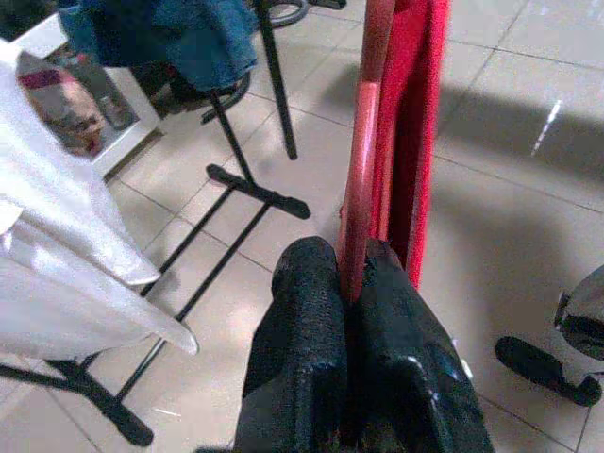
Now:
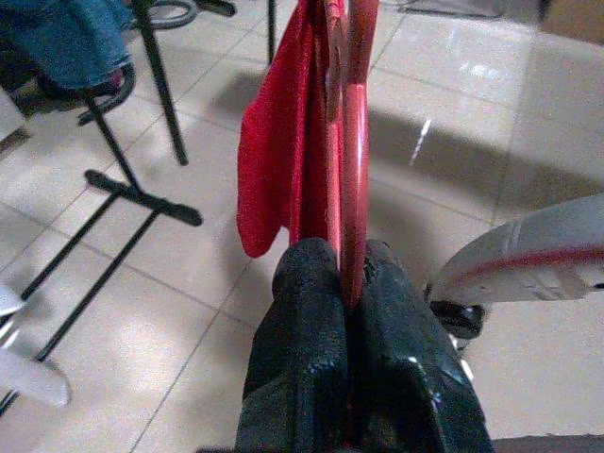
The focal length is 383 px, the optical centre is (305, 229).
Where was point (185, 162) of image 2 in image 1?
[295, 157]
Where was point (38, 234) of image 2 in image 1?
[169, 221]
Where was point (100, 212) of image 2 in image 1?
[219, 203]
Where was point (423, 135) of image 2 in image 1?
[550, 122]
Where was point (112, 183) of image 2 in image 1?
[230, 177]
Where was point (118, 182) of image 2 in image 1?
[234, 176]
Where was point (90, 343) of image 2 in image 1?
[209, 322]
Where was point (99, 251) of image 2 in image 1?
[218, 239]
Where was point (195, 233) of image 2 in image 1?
[302, 226]
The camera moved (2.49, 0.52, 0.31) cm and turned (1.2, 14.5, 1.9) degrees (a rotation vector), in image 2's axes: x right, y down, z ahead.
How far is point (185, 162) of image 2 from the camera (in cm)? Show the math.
In image 1: (295, 157)
Lens distortion: small
With the camera's turn undone = (295, 157) rotated by (-1.2, -14.5, -1.9) degrees = (193, 165)
Parallax in x = 193 - 185 = 8 px, too small to triangulate
Depth by eye ~ 113.0 cm
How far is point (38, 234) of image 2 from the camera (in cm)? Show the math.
In image 1: (169, 221)
Lens distortion: small
With the camera's turn undone = (169, 221) rotated by (-1.2, -14.5, -1.9) degrees = (46, 235)
Parallax in x = 46 - 38 = 8 px, too small to triangulate
Depth by eye ~ 99.9 cm
